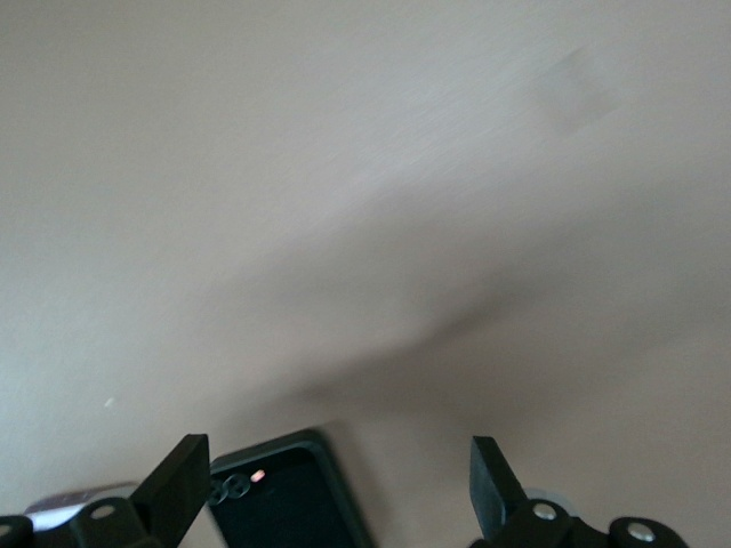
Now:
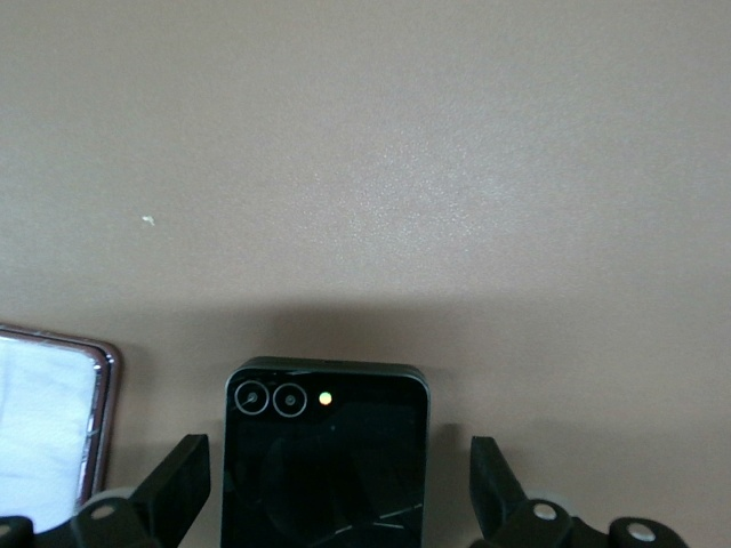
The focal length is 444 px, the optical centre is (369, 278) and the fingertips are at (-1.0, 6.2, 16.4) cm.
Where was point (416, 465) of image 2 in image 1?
[329, 497]
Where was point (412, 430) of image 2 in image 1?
[317, 477]
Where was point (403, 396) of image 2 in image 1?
[303, 458]
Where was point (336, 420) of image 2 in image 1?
[270, 487]
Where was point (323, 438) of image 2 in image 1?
[268, 500]
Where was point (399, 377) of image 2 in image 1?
[293, 448]
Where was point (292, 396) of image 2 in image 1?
[239, 482]
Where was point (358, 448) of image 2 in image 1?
[291, 498]
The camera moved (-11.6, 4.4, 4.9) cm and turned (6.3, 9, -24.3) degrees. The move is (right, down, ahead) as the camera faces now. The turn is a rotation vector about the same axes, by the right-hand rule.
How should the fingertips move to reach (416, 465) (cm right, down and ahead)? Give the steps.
In image 1: (329, 497)
Lens distortion: small
With the camera's turn undone = (329, 497) rotated by (-6.3, -9, 24.3) degrees = (146, 516)
Disparity in x = 146 − 416 = -270 px
Pixels from centre = 146 − 369 = -223 px
Depth = (focal length × move right − pixels from centre × move ahead) ÷ disparity = (444 × (-11.6) − (-223) × 4.9) ÷ (-270) = (-5150.4 − (-1092.7)) ÷ (-270) = -4057.7 ÷ (-270) = 15.0 cm
Right of the camera = (x − centre x) × depth ÷ focal length = (416 − 369) × 15.0 ÷ 444 = 1.6 cm
Down from the camera = (y − centre y) × depth ÷ focal length = (465 − 278) × 15.0 ÷ 444 = 6.3 cm
Offset = (right, down, depth) − fingertips = (1.6, 6.3, 15.0) − (-1.0, 6.2, 16.4) = (2.6, 0.1, -1.4) cm
Between the fingers? maybe
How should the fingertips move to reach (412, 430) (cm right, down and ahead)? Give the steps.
In image 1: (317, 477)
Lens distortion: small
With the camera's turn undone = (317, 477) rotated by (-6.3, -9, 24.3) degrees = (144, 489)
Disparity in x = 144 − 412 = -268 px
Pixels from centre = 144 − 369 = -225 px
Depth = (focal length × move right − pixels from centre × move ahead) ÷ disparity = (444 × (-11.6) − (-225) × 4.9) ÷ (-268) = (-5150.4 − (-1102.5)) ÷ (-268) = -4047.9 ÷ (-268) = 15.1 cm
Right of the camera = (x − centre x) × depth ÷ focal length = (412 − 369) × 15.1 ÷ 444 = 1.5 cm
Down from the camera = (y − centre y) × depth ÷ focal length = (430 − 278) × 15.1 ÷ 444 = 5.2 cm
Offset = (right, down, depth) − fingertips = (1.5, 5.2, 15.1) − (-1.0, 6.2, 16.4) = (2.5, -1.0, -1.3) cm
Between the fingers? maybe
